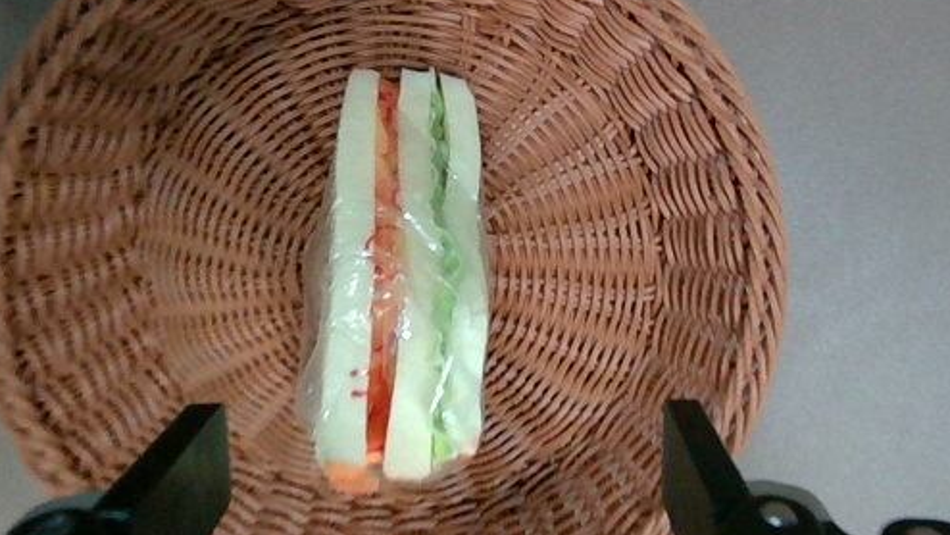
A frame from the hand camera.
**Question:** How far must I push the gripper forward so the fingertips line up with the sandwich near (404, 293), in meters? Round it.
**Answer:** About 0.06 meters, forward only.

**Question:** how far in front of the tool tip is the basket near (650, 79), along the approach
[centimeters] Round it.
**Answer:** 12 centimeters.

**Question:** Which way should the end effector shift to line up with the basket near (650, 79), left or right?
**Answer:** Right.

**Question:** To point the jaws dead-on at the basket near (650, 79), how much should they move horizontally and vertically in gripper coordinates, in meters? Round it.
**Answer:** It's 0.05 meters right and 0.06 meters up.

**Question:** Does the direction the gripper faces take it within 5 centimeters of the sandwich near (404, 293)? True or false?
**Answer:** True.

